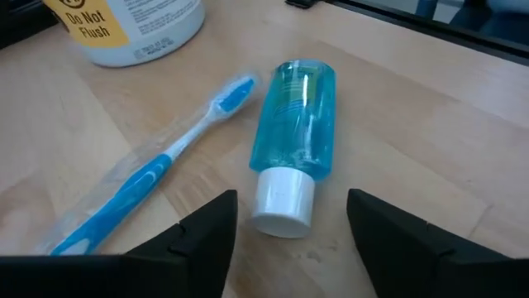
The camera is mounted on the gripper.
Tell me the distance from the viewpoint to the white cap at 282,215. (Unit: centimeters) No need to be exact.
9

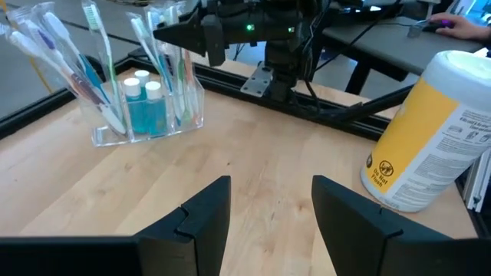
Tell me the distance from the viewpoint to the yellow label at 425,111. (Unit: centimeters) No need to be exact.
30

